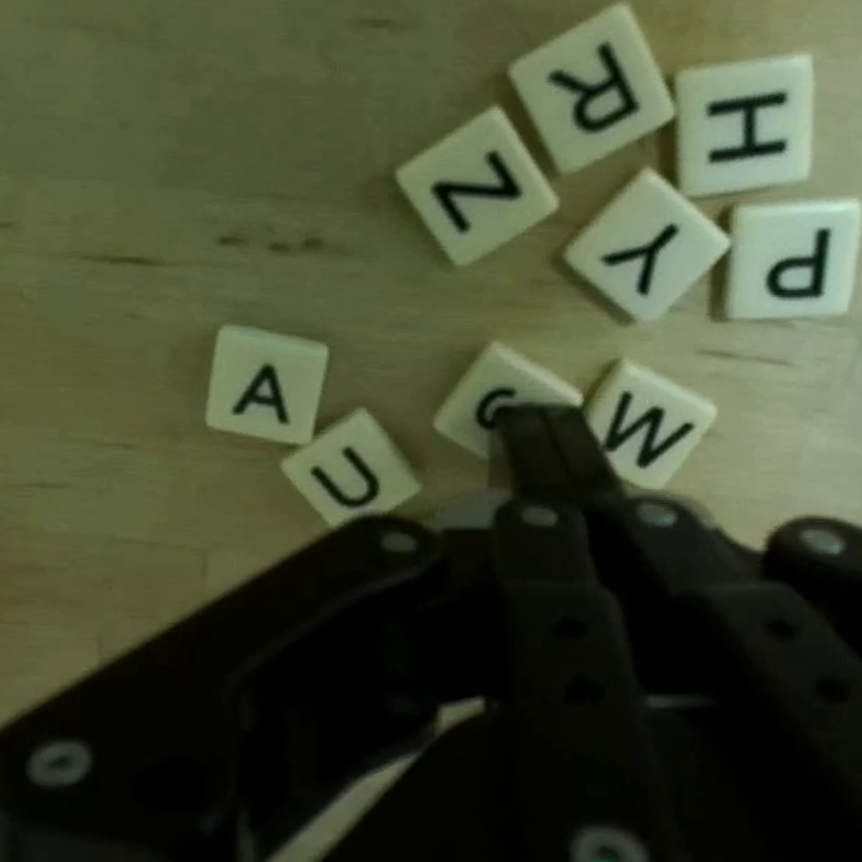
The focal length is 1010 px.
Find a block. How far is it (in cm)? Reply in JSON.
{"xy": [591, 82], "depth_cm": 14.5}
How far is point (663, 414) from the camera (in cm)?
16.9
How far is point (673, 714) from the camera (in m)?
0.10
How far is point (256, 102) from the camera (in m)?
0.15
